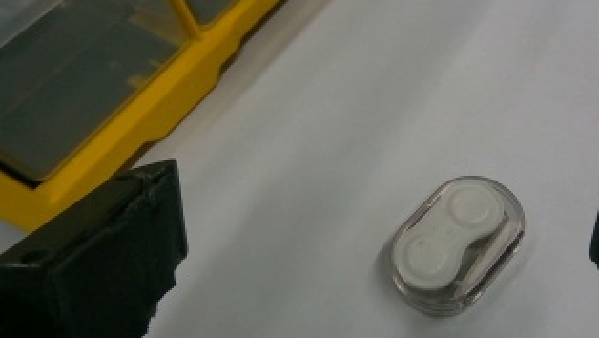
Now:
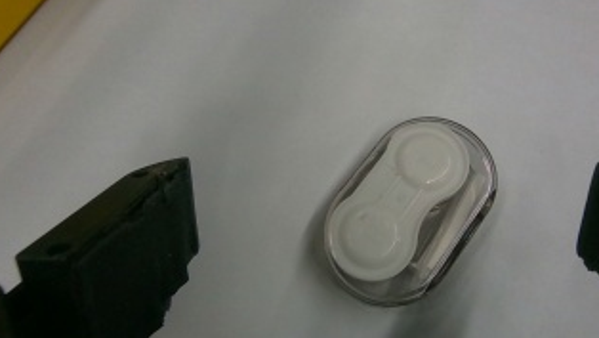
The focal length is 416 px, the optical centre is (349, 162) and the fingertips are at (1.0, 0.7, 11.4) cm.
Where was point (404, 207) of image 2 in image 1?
[451, 238]
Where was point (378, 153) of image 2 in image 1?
[434, 200]
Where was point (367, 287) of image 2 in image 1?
[421, 294]
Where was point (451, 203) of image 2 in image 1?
[488, 240]
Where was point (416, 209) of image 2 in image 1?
[461, 240]
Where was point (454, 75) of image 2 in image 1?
[498, 149]
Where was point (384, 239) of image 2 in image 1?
[435, 259]
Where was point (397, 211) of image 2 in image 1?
[446, 240]
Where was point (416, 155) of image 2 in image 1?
[463, 202]
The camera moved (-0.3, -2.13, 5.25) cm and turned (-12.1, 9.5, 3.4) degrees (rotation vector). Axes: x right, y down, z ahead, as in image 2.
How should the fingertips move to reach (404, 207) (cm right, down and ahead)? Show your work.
In image 1: (451, 238)
Lens distortion: small
Without the rotation = (451, 238) rotated by (12.1, -9.5, -3.4) degrees = (381, 144)
Parallax in y = 144 − 207 = -63 px
Pixels from centre = 144 − 162 = -18 px
Depth = (focal length × move down − pixels from centre × move ahead) ÷ parallax = (416 × (-2.13) − (-18) × 5.25) ÷ (-63) = (-886.08 − (-94.5)) ÷ (-63) = -791.58 ÷ (-63) = 12.6 cm
Right of the camera = (x − centre x) × depth ÷ focal length = (404 − 349) × 12.6 ÷ 416 = 1.7 cm
Down from the camera = (y − centre y) × depth ÷ focal length = (207 − 162) × 12.6 ÷ 416 = 1.4 cm
From the fingertips = (right, down, depth) − fingertips = (1.7, 1.4, 12.6) − (1.0, 0.7, 11.4) = (0.7, 0.7, 1.2) cm
Between the fingers? maybe
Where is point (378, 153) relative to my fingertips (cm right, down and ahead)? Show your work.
In image 1: (434, 200)
Lens distortion: small
Without the rotation = (434, 200) rotated by (12.1, -9.5, -3.4) degrees = (363, 109)
Parallax in y = 109 − 153 = -44 px
Pixels from centre = 109 − 162 = -53 px
Depth = (focal length × move down − pixels from centre × move ahead) ÷ parallax = (416 × (-2.13) − (-53) × 5.25) ÷ (-44) = (-886.08 − (-278.25)) ÷ (-44) = -607.83 ÷ (-44) = 13.8 cm
Right of the camera = (x − centre x) × depth ÷ focal length = (378 − 349) × 13.8 ÷ 416 = 1.0 cm
Down from the camera = (y − centre y) × depth ÷ focal length = (153 − 162) × 13.8 ÷ 416 = -0.3 cm
From the fingertips = (right, down, depth) − fingertips = (1.0, -0.3, 13.8) − (1.0, 0.7, 11.4) = (0.0, -1.0, 2.4) cm
Between the fingers? no
